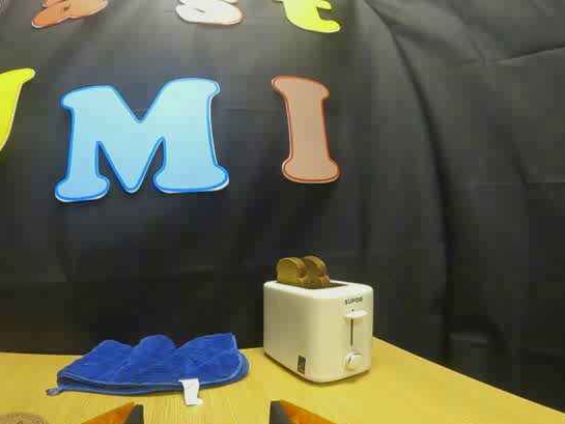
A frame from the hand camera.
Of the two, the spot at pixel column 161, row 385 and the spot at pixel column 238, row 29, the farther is the spot at pixel column 238, row 29.
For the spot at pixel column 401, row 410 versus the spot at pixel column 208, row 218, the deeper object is the spot at pixel column 208, row 218.
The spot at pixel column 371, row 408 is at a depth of 0.359 metres.
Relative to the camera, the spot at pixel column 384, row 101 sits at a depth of 0.972 metres.
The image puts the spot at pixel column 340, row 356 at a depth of 0.466 metres.
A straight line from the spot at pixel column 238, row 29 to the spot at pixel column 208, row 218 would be 0.705 metres long.
